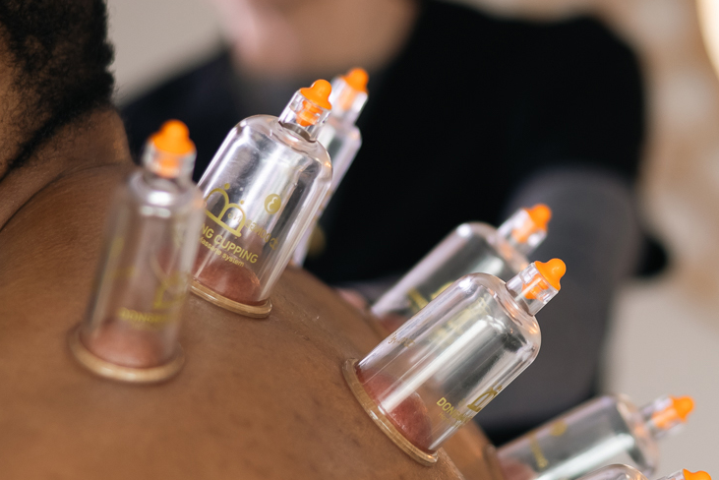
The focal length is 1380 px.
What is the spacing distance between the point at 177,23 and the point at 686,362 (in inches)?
47.2

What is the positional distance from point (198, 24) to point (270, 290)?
2.13m

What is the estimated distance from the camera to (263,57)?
1.74 metres

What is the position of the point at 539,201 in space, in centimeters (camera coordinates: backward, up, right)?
(-139, 4, 18)

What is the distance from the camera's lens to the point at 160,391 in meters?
0.57

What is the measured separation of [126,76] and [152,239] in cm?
231

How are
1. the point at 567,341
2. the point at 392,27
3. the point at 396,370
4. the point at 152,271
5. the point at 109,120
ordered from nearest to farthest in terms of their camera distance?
the point at 152,271
the point at 396,370
the point at 109,120
the point at 567,341
the point at 392,27

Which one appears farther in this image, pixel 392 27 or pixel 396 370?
pixel 392 27

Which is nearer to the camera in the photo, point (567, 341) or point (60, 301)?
point (60, 301)

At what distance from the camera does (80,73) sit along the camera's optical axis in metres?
0.77

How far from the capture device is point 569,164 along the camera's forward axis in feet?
4.80

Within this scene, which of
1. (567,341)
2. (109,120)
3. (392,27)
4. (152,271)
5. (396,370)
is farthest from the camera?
(392,27)

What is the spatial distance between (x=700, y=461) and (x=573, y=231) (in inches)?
59.6

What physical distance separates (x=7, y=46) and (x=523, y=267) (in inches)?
14.2

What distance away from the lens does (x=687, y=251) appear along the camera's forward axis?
261 cm

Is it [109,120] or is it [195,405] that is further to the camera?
[109,120]

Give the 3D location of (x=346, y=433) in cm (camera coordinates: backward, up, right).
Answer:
(-63, -9, -1)

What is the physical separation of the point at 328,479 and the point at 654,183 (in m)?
2.10

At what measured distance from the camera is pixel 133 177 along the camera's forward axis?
0.55 meters

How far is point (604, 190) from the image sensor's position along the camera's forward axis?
1.42m

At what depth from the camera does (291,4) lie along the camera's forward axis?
170cm

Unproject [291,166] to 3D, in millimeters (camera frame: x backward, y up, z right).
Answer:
(-693, 36, -33)

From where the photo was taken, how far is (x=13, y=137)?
28.9 inches
